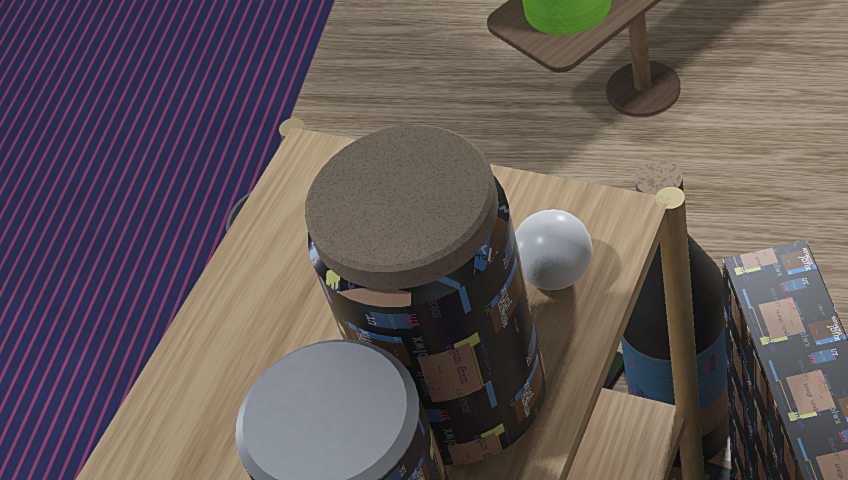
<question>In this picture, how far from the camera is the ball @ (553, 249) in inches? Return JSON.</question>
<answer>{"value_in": 26.3}</answer>
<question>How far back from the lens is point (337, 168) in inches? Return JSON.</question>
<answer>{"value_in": 22.5}</answer>
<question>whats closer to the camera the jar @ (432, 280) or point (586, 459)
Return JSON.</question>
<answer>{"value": "jar @ (432, 280)"}</answer>
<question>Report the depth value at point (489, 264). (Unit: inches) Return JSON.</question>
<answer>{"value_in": 21.7}</answer>
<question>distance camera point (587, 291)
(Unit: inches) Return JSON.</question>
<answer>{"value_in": 27.3}</answer>
